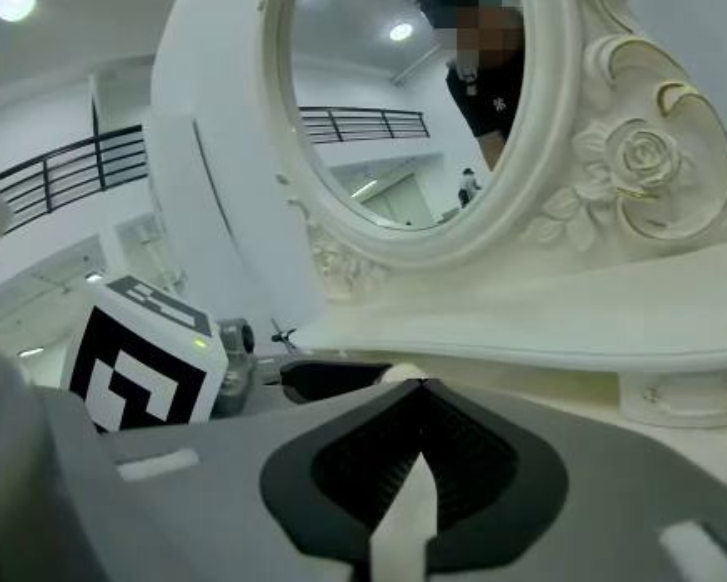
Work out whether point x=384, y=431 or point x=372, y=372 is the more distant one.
point x=372, y=372
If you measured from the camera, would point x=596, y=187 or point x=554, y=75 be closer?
point x=554, y=75
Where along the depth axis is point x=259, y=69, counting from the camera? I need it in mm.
398 millimetres
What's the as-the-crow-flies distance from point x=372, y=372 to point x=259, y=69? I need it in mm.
584 millimetres
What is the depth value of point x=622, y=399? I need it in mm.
123 millimetres
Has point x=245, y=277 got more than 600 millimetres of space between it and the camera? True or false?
true
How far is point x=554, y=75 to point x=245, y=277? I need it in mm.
1229 millimetres
